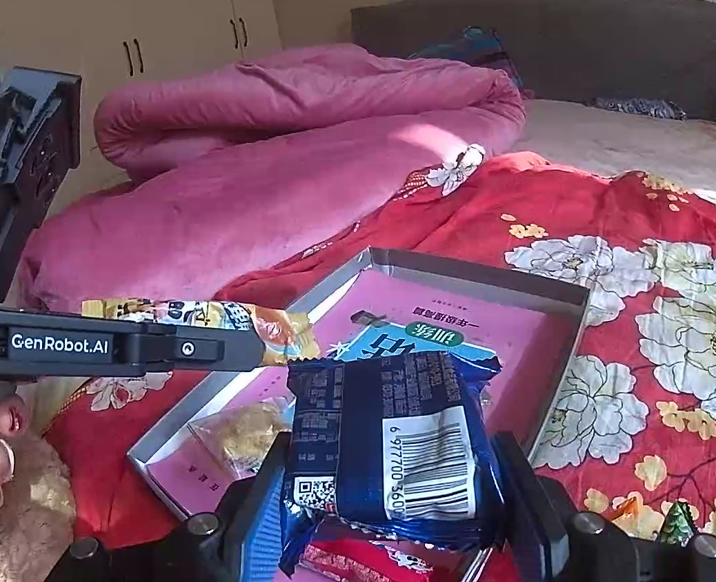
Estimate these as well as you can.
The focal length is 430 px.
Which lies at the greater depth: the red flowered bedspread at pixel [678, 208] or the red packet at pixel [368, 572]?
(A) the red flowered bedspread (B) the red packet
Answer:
A
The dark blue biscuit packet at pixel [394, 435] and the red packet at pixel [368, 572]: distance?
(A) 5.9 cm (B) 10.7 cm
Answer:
B
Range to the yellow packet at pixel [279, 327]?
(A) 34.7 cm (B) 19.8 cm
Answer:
B
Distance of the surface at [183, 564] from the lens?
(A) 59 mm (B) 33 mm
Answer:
A
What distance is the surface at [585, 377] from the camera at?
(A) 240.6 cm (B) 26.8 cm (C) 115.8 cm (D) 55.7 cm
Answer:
B
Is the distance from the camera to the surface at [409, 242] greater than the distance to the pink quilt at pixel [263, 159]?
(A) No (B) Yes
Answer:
A
